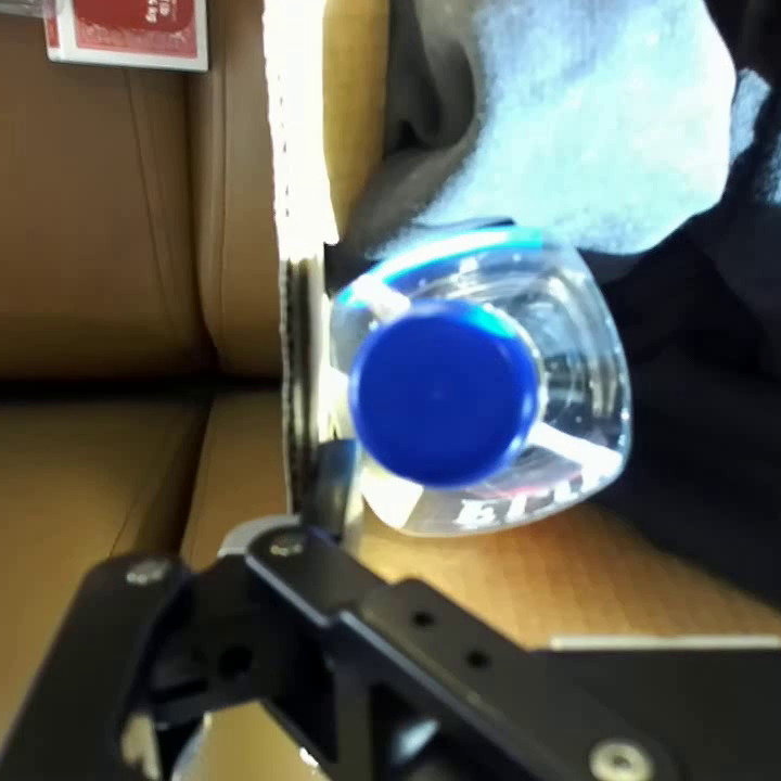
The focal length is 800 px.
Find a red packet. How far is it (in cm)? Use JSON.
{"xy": [143, 34], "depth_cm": 35.3}
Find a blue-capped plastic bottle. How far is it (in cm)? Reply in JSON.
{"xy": [475, 383], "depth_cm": 13.7}
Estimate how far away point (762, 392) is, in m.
0.236
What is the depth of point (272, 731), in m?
0.243
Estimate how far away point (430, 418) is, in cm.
14.0
